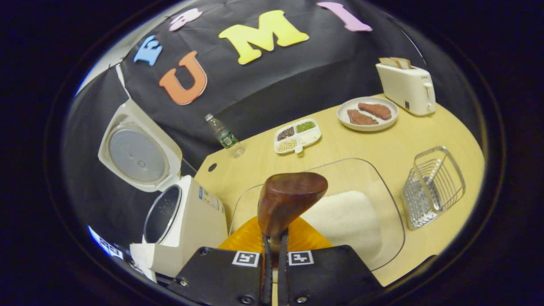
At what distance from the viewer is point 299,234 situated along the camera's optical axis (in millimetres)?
94

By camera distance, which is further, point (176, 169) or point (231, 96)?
point (231, 96)

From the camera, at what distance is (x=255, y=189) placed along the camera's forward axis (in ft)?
1.213

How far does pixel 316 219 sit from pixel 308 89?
58.6 cm

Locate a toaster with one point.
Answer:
(407, 86)

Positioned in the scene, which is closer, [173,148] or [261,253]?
[261,253]

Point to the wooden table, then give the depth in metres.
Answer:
(387, 145), 0.253 metres

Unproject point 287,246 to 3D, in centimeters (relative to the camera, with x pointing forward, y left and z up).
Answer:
(7.7, -1.0, -7.4)

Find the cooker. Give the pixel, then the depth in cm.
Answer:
(183,220), 17.0 cm

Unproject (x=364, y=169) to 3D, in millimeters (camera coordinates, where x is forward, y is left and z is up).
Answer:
(249, -192, -37)

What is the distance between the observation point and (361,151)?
29.0cm

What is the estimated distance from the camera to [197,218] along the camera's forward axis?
0.202 meters

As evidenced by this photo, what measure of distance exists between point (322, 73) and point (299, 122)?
29.4 centimetres

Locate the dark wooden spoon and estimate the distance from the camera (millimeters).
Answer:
(289,198), 66 millimeters

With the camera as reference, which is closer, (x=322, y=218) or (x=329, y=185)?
(x=322, y=218)

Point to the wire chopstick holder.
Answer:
(431, 185)

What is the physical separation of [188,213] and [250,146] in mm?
449

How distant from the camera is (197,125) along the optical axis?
741mm

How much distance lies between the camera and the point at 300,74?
1.735ft

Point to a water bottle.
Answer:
[223, 135]

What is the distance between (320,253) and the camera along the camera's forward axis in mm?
59

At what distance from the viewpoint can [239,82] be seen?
1.946 ft
